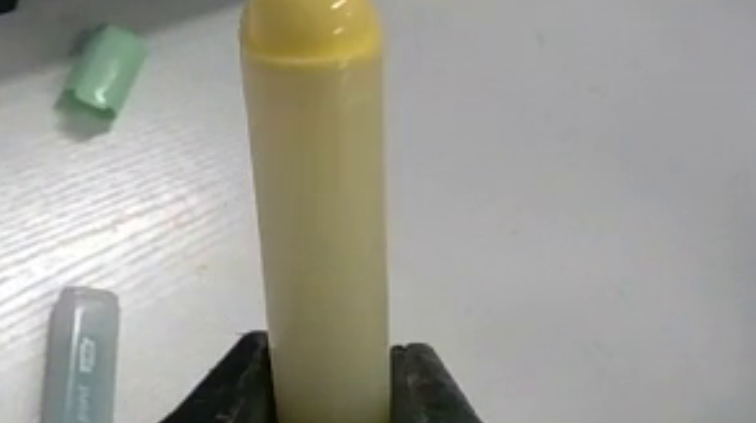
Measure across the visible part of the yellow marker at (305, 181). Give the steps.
Real size ≈ 1.4 cm
Endpoints: (254, 183), (383, 180)
Size in pixels = sqrt((383 - 254)^2 + (183 - 180)^2) = 129 px
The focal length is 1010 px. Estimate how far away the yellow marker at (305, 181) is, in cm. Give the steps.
Depth = focal length * real size / size in pixels = 1010 * 1.4 / 129 = 11.0 cm
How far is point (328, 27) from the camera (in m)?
0.100
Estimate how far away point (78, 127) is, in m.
0.407
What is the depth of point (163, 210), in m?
0.410
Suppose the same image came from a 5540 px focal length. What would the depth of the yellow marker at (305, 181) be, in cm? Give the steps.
Depth = focal length * real size / size in pixels = 5540 * 1.4 / 129 = 60.1 cm
